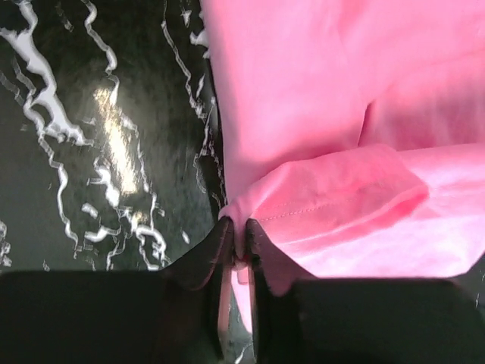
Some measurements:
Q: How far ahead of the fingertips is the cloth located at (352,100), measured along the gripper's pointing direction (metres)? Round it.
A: 0.07 m
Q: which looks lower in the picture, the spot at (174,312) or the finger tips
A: The spot at (174,312)
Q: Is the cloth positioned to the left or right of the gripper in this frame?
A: Right
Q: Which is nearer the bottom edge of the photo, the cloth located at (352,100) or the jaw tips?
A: The jaw tips
